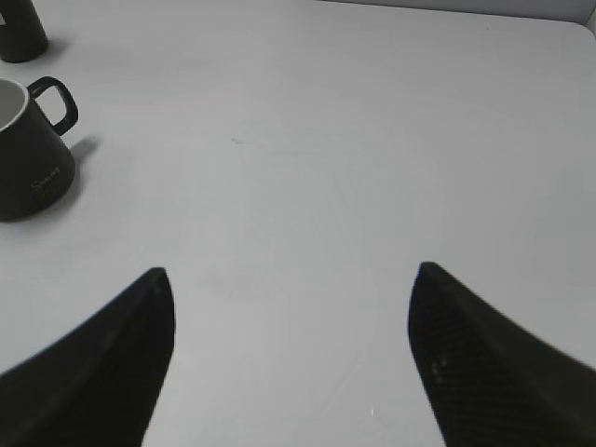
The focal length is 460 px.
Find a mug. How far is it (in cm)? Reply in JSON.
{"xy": [28, 154], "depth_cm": 36.3}
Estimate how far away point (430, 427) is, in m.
0.295
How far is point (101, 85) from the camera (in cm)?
51.2
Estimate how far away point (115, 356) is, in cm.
8.4
